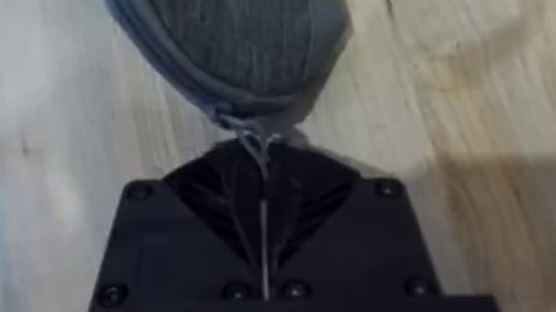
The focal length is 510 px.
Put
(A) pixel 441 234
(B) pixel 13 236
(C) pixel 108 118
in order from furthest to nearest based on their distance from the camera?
(B) pixel 13 236, (C) pixel 108 118, (A) pixel 441 234

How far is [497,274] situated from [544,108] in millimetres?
66

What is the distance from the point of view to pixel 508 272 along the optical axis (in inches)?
7.86

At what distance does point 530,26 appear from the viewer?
191mm

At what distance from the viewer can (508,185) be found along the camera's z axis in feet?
0.65

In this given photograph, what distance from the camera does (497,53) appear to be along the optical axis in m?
0.20

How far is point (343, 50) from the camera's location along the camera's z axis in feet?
0.71

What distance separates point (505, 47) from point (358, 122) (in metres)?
0.06

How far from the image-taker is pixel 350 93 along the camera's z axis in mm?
215

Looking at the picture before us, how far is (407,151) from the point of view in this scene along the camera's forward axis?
0.21m

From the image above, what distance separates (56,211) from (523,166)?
8.95 inches

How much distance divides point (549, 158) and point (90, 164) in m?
0.21

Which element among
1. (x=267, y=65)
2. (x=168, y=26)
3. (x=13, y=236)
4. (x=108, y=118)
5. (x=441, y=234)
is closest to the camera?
(x=168, y=26)

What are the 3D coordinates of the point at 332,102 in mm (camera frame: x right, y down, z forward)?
(23, -23, 218)

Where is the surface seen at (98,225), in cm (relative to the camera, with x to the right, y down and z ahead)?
(-9.3, 3.6, 26.3)

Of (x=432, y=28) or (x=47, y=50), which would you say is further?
(x=47, y=50)

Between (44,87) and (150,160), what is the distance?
0.08 meters

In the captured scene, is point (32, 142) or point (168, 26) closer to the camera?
point (168, 26)

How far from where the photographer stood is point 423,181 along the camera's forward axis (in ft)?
0.68

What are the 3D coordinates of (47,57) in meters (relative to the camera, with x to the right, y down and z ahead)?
(-0.126, -0.054, 0.269)

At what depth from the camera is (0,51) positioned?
0.28 meters
